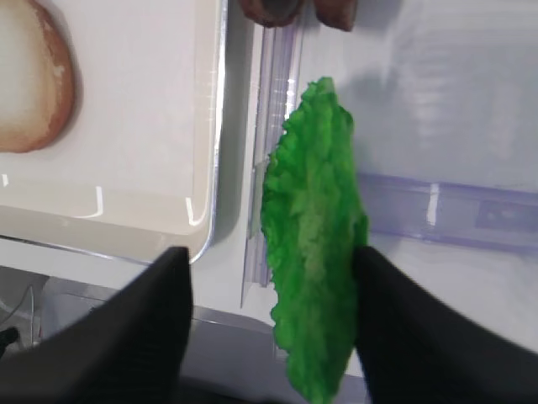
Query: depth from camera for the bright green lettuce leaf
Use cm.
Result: 12.8cm
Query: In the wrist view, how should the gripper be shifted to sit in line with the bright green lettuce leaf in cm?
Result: right by 1.4cm; down by 1.8cm
